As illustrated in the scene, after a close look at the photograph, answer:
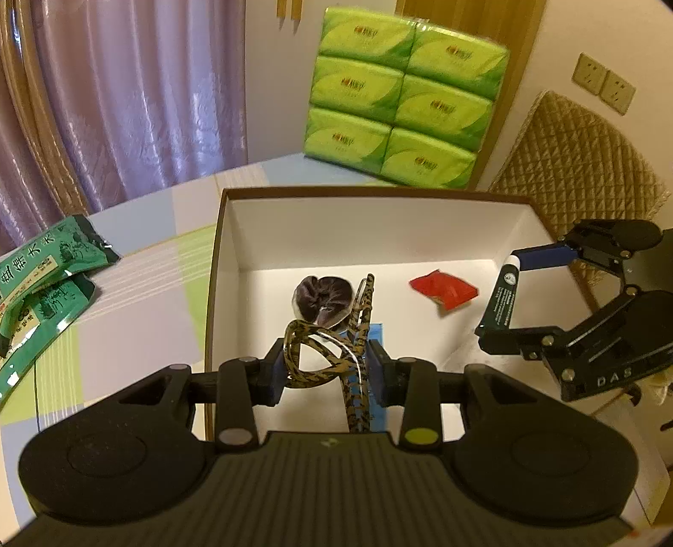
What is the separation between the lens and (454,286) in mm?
323

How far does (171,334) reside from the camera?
0.932ft

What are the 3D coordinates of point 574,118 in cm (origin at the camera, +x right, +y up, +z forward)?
(57.5, 36.6, 53.1)

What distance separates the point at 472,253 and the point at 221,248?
0.988ft

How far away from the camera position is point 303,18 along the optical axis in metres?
0.57

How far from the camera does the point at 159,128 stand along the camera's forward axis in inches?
39.26

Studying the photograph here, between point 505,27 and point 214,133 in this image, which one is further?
point 214,133

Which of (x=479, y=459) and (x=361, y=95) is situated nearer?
(x=479, y=459)

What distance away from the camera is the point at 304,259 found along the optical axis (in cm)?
34.3

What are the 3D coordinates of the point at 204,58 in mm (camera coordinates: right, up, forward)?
(-469, 773, 874)

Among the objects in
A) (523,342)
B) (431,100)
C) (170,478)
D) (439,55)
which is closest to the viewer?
(170,478)

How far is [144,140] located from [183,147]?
0.17 m

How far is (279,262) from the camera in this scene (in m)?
0.34

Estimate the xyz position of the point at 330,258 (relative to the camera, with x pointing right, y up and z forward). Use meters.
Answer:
(-0.007, 0.017, 0.347)

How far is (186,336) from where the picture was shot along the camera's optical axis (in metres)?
0.29

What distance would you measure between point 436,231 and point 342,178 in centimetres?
19.4

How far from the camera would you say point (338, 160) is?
470 mm

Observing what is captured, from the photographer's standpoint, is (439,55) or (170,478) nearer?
(170,478)

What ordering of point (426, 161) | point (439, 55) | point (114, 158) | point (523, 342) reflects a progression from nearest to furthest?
point (523, 342) < point (439, 55) < point (426, 161) < point (114, 158)

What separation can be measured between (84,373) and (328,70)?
0.49m

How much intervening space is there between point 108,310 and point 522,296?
0.49m

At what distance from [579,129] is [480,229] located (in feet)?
1.77

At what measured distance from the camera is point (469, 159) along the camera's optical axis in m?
0.40
